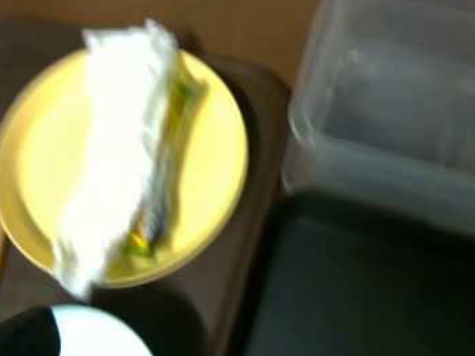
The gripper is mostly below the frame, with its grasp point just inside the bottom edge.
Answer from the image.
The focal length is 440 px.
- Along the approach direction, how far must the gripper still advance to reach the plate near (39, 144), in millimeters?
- 248 millimeters
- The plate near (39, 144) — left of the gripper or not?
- yes
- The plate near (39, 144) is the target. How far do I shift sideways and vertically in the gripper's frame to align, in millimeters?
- left: 179 millimeters; down: 41 millimeters
